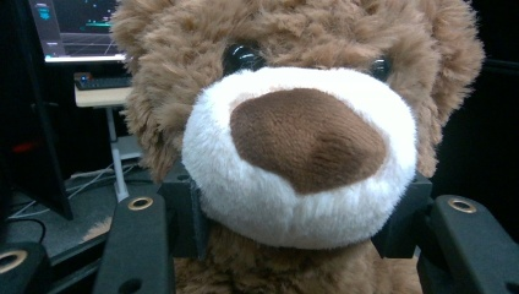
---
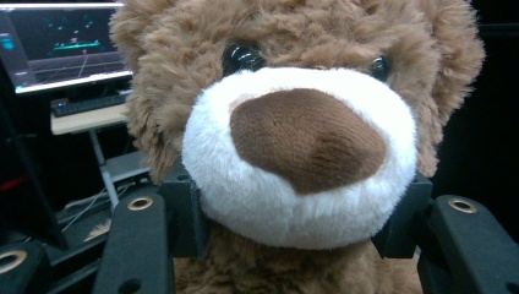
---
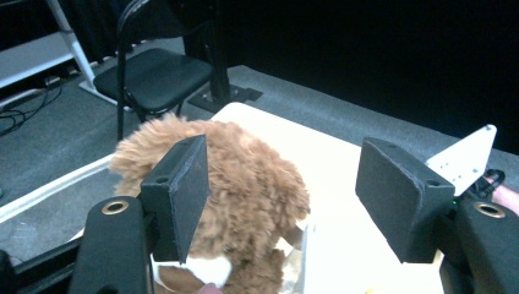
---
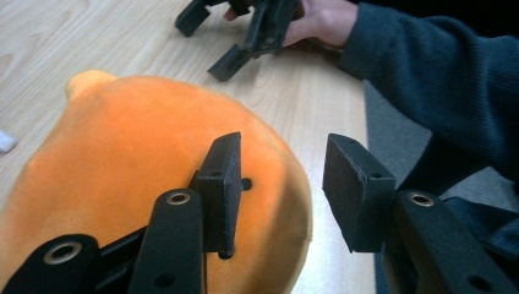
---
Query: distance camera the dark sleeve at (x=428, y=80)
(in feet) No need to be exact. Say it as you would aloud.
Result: One foot
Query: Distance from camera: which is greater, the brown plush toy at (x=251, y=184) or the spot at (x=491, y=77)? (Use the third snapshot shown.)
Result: The spot at (x=491, y=77)
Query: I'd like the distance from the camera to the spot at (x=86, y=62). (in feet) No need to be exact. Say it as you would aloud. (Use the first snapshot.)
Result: Four feet
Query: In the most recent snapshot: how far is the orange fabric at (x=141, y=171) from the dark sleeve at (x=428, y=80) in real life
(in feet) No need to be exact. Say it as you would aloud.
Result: One foot
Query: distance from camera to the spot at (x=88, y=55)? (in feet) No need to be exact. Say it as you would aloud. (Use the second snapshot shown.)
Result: Four feet
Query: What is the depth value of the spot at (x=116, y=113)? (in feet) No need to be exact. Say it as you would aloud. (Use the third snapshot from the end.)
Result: Four feet
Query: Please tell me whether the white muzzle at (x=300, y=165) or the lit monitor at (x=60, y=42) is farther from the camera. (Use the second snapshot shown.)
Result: The lit monitor
